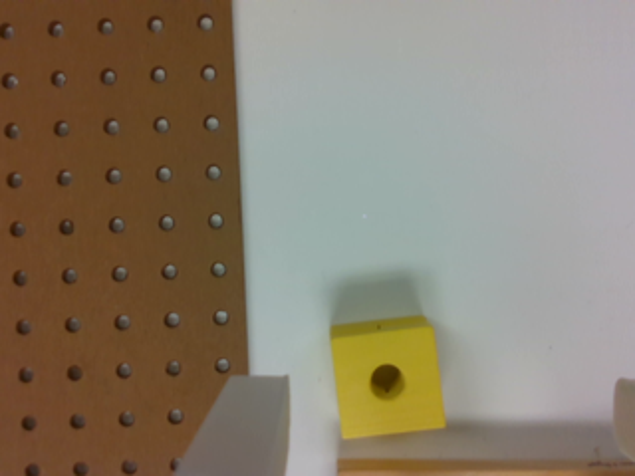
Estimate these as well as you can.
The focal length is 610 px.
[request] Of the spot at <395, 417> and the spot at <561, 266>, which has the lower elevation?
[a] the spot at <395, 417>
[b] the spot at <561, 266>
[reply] [b] the spot at <561, 266>
